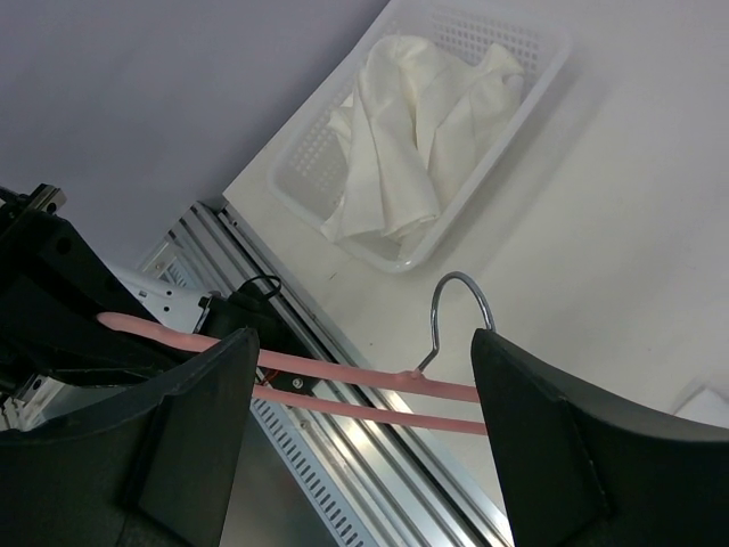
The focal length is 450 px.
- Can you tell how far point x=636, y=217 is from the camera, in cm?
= 50
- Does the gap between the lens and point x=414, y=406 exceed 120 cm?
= No
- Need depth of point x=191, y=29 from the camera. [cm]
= 59
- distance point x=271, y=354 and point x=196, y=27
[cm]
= 56
